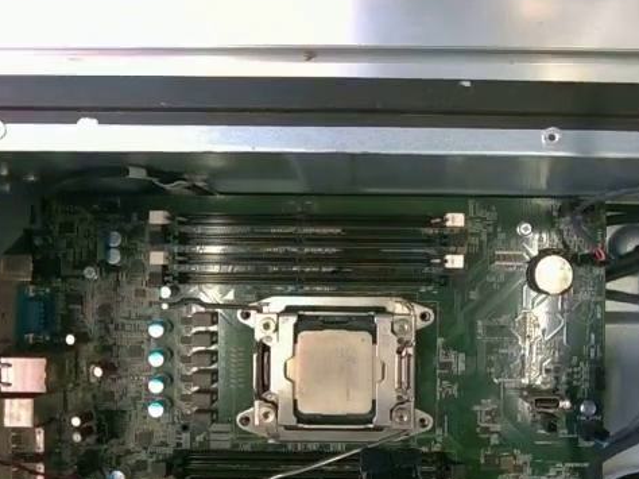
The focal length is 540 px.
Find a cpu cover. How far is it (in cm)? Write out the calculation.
Pixel: (403, 371)
Opposite edges: (254, 368), (417, 370)
Size in pixels = √((417 − 254)² + (370 − 368)²) = 163 px
True size ≈ 8.4 cm
Distance from the camera = focal length × true size ÷ size in pixels = 540 × 8.4 ÷ 163 = 27.8 cm
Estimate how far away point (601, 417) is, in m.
0.282
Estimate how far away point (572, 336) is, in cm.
28.2
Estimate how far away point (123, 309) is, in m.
0.280
